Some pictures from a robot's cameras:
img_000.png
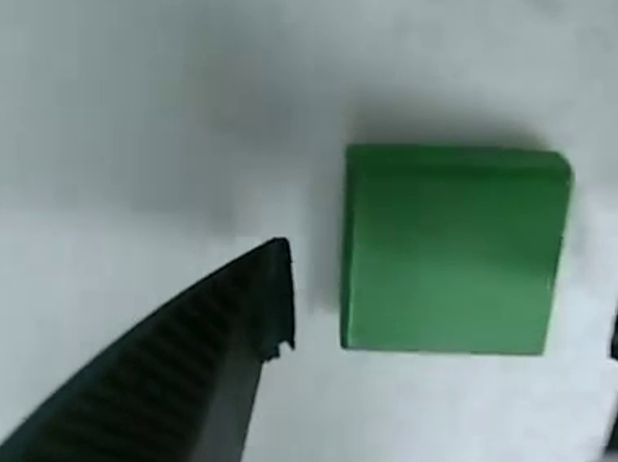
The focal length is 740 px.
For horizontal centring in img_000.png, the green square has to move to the left.
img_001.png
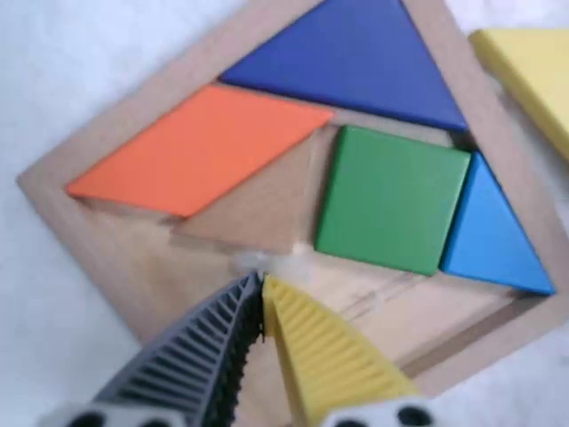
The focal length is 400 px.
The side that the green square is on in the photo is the right.
